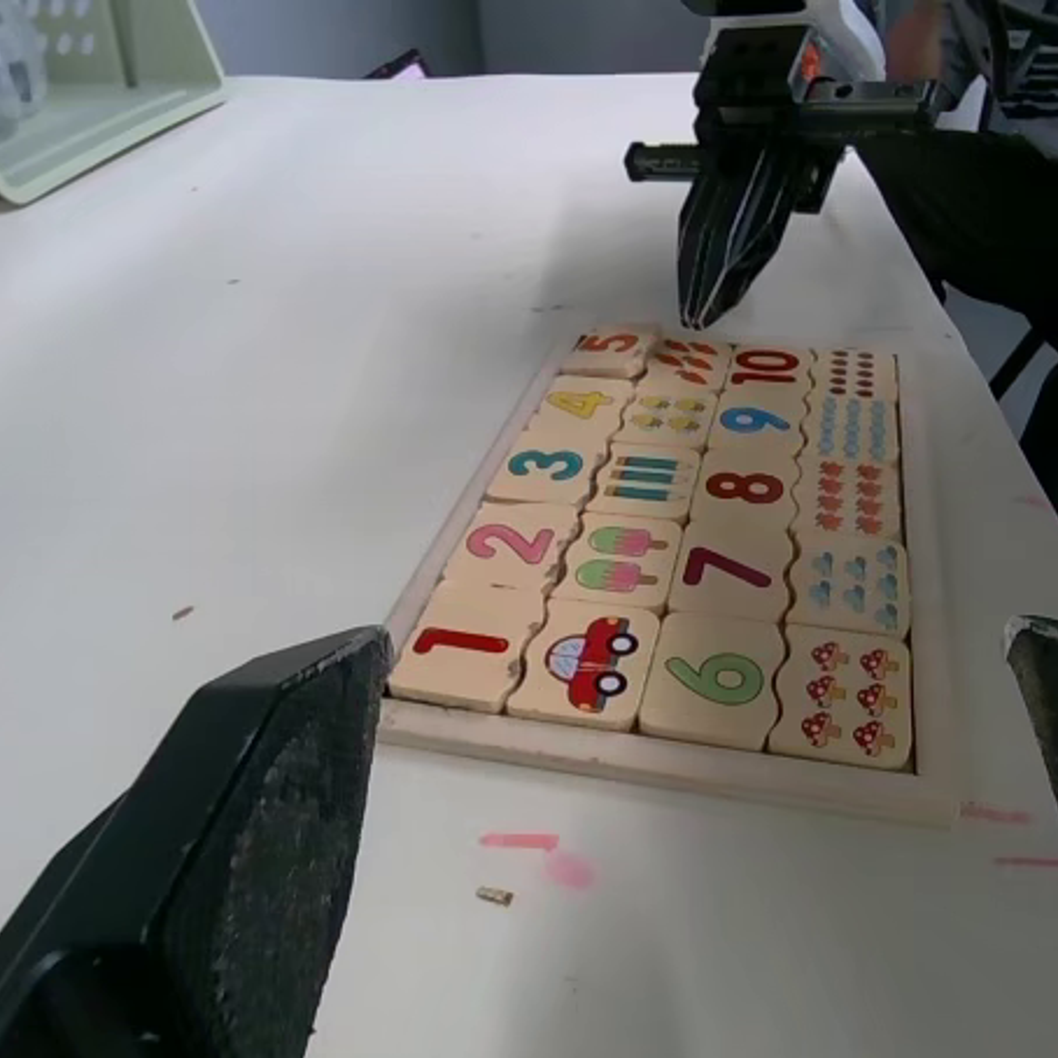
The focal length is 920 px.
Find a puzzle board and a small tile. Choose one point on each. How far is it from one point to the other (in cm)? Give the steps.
Puzzle board: at (674, 588), depth: about 22.2 cm
Small tile: at (462, 653), depth: about 20.7 cm
Offset in the image plane: about 5.1 cm
Depth offset = 22.2 - 20.7 = 1.5 cm
Total distance = sqrt(offset in the image plane^2 + depth offset^2) = sqrt(5.1^2 + 1.5^2) = 5.3 cm
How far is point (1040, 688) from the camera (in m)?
0.095
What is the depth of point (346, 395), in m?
0.317
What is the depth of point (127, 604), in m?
0.229
